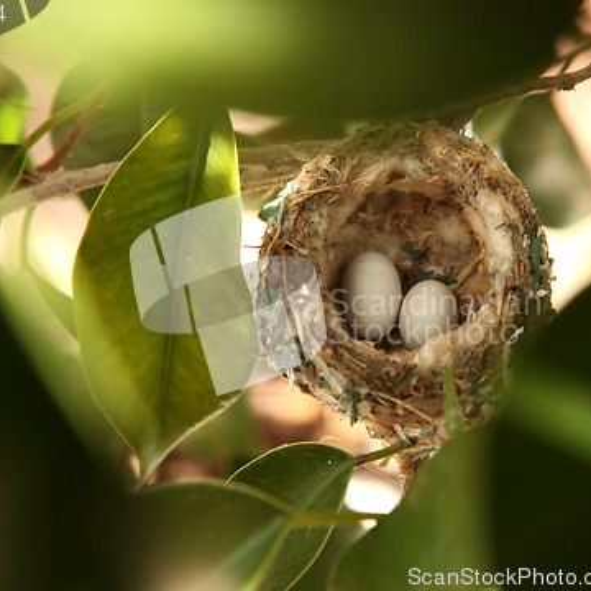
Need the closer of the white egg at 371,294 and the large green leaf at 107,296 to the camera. large green leaf
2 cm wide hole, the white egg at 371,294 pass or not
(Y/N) Y.
